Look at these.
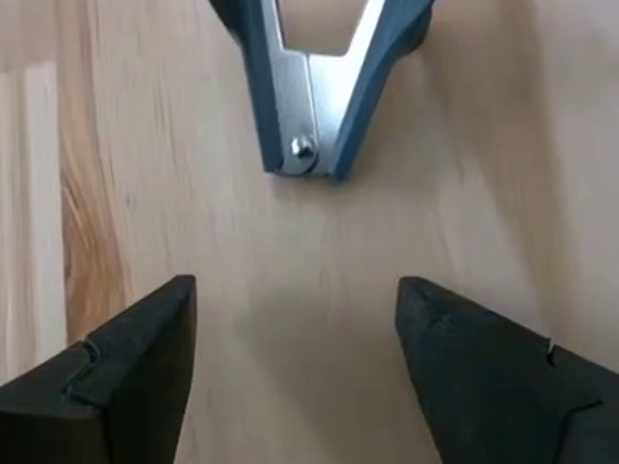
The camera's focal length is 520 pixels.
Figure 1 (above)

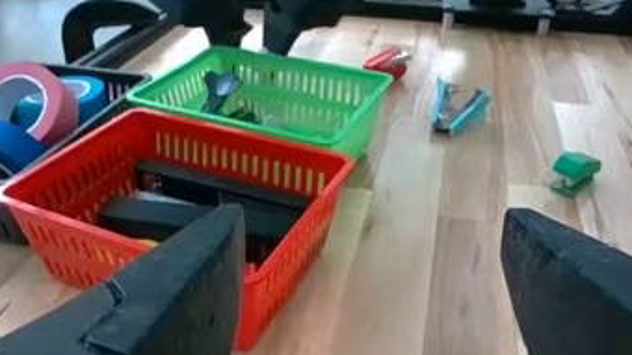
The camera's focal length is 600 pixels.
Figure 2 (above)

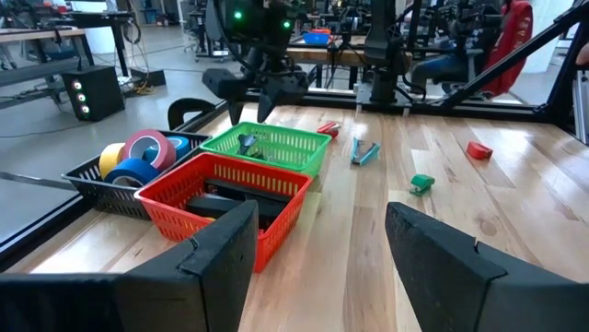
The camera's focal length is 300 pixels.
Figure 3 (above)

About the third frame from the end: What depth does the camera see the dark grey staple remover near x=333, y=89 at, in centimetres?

10.6

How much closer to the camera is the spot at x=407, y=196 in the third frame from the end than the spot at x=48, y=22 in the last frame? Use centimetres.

197.3

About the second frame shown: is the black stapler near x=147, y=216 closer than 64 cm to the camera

Yes.

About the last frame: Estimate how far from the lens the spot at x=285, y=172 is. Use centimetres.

34.3

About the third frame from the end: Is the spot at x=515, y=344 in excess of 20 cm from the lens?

No.

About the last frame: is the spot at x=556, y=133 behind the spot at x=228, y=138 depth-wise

Yes.

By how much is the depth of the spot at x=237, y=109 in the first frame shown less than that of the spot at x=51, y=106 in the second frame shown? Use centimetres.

24.6

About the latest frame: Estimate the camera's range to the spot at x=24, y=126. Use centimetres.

232.4

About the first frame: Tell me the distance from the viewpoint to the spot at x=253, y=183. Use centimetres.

12.3

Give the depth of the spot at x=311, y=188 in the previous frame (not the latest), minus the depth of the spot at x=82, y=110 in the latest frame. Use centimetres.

-202.4

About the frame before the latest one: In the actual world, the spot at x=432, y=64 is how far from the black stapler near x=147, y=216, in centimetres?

34.6

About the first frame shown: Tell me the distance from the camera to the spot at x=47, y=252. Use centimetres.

12.2

